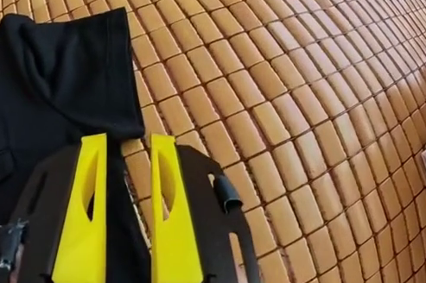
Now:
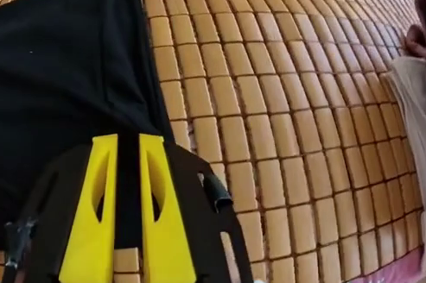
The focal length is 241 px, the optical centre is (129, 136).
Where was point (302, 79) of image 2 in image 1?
[346, 215]
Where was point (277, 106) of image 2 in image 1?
[324, 262]
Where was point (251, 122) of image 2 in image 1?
out of view
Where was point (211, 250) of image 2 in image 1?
on the gripper
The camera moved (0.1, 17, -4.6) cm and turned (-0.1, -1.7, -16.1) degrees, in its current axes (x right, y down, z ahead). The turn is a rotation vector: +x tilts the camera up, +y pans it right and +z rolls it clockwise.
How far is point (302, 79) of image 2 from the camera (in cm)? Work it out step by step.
Same point in image 1: (346, 215)
Lens distortion: too large to triangulate
Estimated depth ≈ 19.1 cm
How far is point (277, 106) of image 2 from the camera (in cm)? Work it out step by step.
Same point in image 1: (324, 262)
Lens distortion: too large to triangulate
Estimated depth ≈ 18.5 cm
